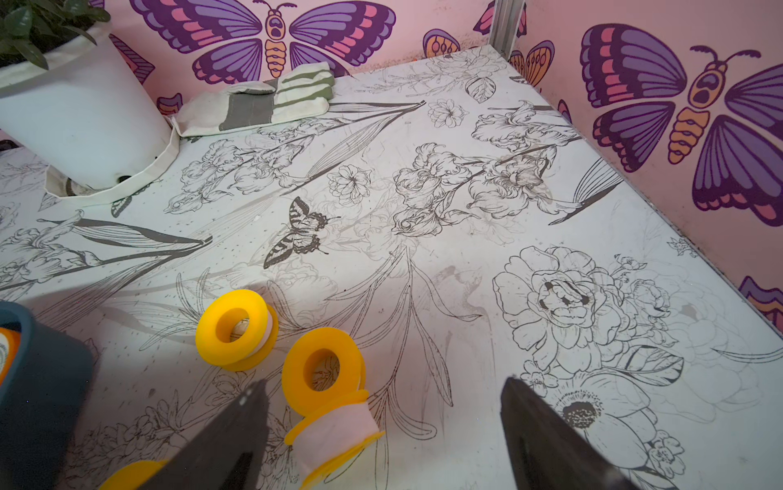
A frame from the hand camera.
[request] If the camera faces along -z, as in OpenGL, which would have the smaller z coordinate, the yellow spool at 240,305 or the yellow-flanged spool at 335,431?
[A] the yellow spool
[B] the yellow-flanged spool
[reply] A
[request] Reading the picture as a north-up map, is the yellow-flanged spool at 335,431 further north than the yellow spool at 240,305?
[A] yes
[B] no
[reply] B
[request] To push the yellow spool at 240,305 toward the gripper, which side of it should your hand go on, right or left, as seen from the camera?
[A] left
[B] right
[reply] A
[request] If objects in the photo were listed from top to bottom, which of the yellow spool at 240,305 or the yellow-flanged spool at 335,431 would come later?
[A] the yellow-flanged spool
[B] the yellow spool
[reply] A
